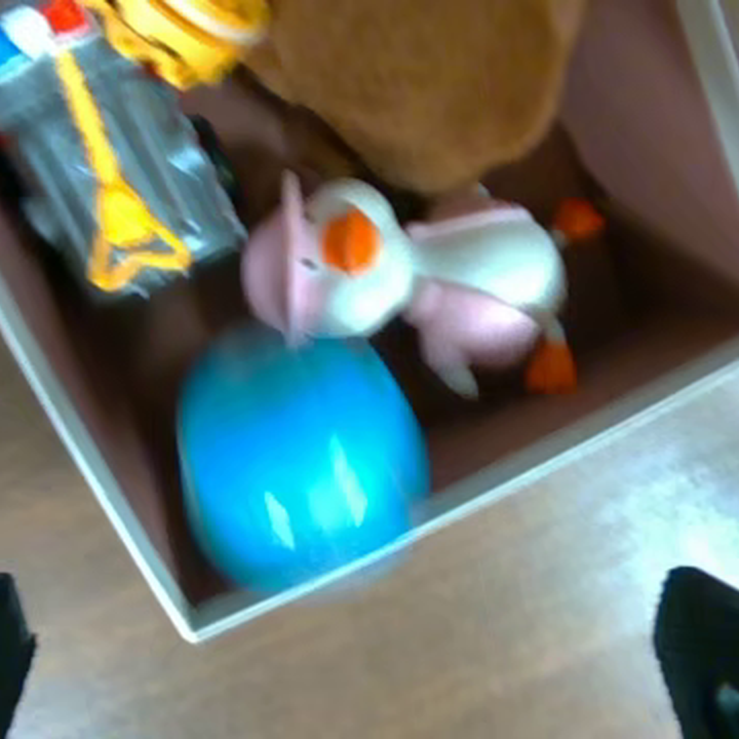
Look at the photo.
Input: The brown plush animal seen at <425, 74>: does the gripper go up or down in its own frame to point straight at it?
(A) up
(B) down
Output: (A)
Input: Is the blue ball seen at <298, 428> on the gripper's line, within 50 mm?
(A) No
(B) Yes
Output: (B)
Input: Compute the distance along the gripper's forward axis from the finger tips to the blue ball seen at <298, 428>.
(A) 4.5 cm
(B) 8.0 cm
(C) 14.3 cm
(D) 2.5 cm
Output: (B)
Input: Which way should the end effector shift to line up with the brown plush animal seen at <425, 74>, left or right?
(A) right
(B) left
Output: (A)
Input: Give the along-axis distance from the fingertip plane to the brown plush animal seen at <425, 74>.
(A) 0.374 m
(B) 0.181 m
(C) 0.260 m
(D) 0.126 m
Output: (D)
